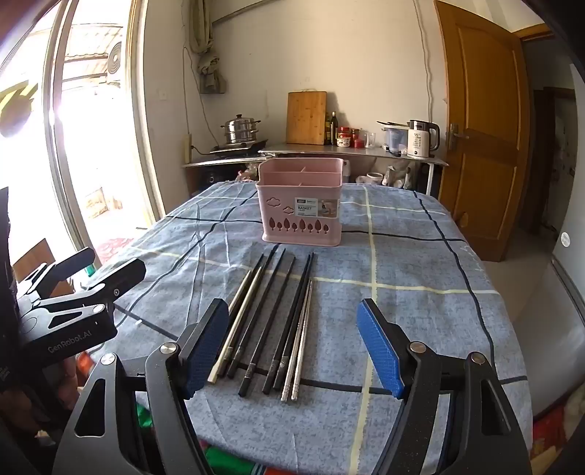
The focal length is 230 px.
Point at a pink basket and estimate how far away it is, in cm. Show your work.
Position in the image: (299, 192)
Endpoints: (259, 200), (339, 202)
Apparent span = √((339 - 259)² + (202 - 200)²) = 80 px
Actual span ≈ 13.8 cm
Depth = focal length × actual span / apparent span = 230 × 13.8 / 80 = 39.7 cm
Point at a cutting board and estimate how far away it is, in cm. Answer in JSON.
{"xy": [305, 111], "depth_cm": 151.1}
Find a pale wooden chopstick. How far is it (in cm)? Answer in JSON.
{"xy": [305, 323], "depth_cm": 25.3}
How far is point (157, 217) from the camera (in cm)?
149.1
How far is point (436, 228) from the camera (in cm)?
42.2
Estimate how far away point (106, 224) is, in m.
2.518
